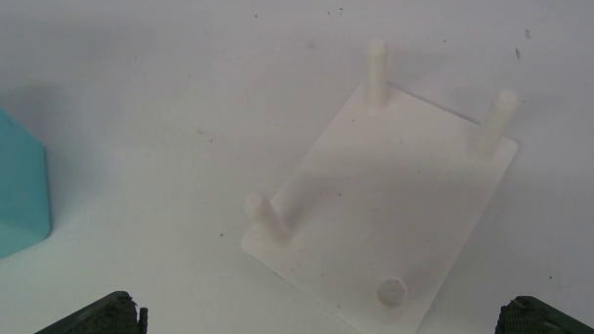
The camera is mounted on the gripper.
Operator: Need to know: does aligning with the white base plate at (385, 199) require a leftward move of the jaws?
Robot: no
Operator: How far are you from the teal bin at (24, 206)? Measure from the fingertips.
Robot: The gap from the gripper tips to the teal bin at (24, 206) is around 27.3 centimeters.
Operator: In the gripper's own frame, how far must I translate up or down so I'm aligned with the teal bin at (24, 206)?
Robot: The up/down offset of the teal bin at (24, 206) from the tool axis, in the tool frame, is 6.3 centimeters down.
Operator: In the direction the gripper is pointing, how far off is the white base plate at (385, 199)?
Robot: The white base plate at (385, 199) lies ahead of the gripper tips, along the gripper axis, by 15.7 centimeters.
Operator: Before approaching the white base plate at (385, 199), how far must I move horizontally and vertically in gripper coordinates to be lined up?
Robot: In the gripper's own frame, pointing the fingers straight at the white base plate at (385, 199) calls for a shift of 4.8 centimeters right and 5.2 centimeters down.
